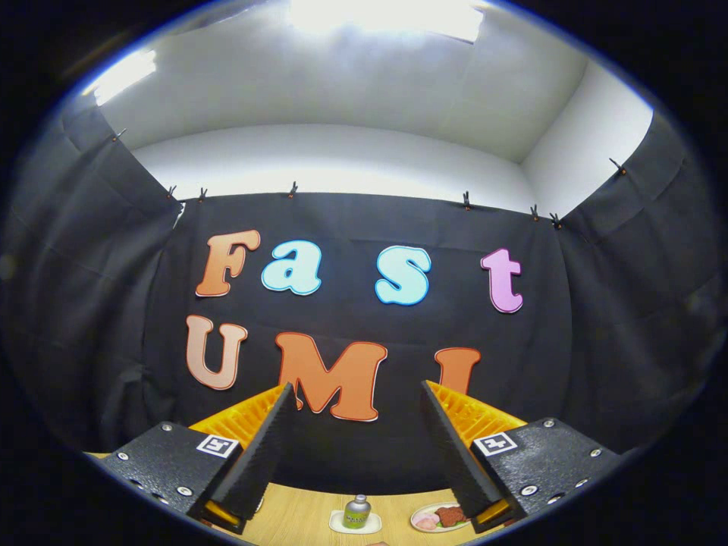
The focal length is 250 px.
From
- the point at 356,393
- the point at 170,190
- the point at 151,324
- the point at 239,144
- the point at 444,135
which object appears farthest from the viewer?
the point at 444,135

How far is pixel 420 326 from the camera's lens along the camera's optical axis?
774 mm

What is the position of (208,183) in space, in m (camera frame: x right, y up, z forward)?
(-1.346, 0.917, 1.724)

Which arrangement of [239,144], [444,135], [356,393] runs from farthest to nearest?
[444,135] → [239,144] → [356,393]

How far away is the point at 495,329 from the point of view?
76.5 centimetres

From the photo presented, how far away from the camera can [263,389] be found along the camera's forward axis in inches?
27.20

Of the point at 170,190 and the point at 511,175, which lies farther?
the point at 511,175

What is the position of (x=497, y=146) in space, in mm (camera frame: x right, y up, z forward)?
(1514, 1667, 2182)

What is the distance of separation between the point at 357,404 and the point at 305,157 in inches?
83.04

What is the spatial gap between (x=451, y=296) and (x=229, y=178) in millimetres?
1997

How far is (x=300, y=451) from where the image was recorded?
1.944 ft

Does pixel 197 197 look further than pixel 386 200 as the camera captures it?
Yes

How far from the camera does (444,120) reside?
1.985m

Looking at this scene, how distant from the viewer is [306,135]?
2042 millimetres

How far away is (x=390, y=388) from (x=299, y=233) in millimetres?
739

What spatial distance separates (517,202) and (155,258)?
9.437 ft

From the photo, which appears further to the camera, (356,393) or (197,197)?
(197,197)

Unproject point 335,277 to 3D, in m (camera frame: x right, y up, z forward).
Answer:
(-0.099, -0.019, 0.860)

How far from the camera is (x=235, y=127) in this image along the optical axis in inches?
80.73

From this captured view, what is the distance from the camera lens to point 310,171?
6.071 feet

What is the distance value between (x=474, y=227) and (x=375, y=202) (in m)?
0.443

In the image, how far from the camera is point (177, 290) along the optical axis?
0.878 metres

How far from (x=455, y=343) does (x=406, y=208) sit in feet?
2.147
